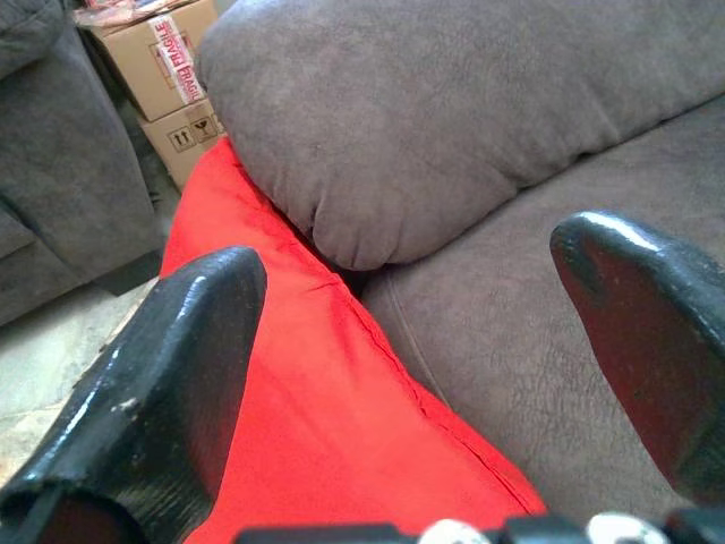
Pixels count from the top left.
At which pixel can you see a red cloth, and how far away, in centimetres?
330,409, 23 cm
